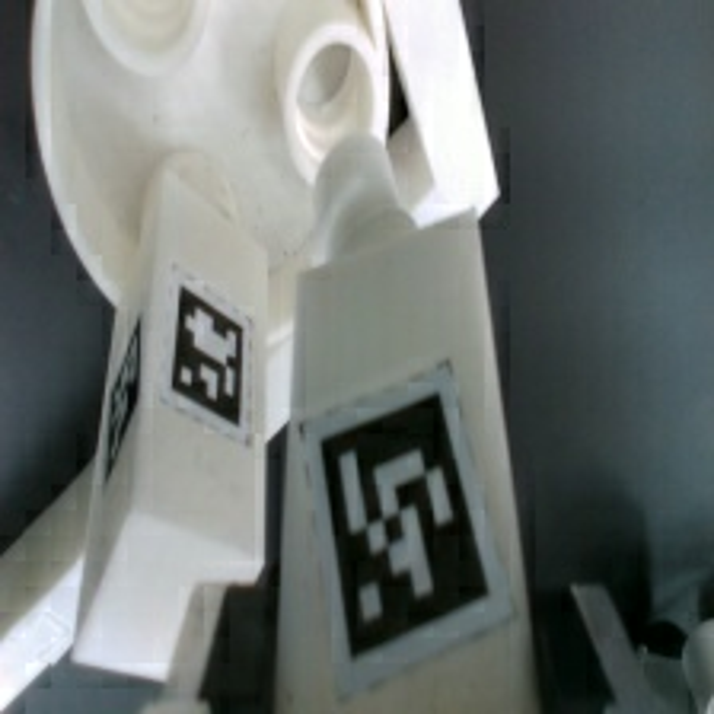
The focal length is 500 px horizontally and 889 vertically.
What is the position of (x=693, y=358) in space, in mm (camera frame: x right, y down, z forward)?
(202, 3, 308)

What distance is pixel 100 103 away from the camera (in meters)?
0.16

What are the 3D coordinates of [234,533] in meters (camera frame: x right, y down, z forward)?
(-0.032, 0.026, 0.127)

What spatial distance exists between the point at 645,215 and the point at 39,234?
26.6 cm

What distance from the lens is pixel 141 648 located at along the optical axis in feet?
0.44

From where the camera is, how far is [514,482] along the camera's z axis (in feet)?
1.02

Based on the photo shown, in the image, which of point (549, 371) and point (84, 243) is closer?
point (84, 243)

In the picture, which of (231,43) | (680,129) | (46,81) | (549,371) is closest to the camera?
(46,81)

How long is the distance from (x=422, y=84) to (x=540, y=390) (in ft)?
0.53

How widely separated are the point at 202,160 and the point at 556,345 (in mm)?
192

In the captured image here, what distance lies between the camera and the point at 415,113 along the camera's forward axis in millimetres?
164

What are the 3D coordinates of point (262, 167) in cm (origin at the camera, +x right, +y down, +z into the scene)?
(-3.6, -3.7, 18.0)

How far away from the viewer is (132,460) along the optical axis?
0.12m

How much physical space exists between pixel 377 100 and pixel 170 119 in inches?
2.70

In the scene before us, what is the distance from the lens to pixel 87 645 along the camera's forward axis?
129mm

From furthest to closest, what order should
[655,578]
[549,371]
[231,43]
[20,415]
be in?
[655,578], [549,371], [20,415], [231,43]

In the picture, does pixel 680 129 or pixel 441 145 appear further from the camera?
pixel 680 129

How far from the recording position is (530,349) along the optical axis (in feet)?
0.88

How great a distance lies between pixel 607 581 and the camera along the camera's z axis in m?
0.40

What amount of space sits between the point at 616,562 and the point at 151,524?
0.37m

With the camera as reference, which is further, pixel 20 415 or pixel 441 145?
pixel 20 415

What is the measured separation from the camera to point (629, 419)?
31.6cm

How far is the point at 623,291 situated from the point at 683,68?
0.07 m
